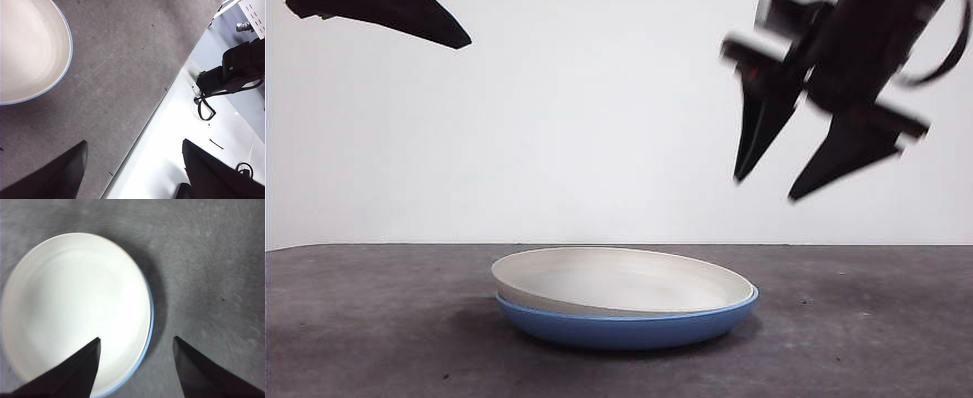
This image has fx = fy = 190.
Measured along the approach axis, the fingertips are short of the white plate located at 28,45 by 7.1 inches.
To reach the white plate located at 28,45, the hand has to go left.
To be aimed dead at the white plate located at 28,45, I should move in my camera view up.
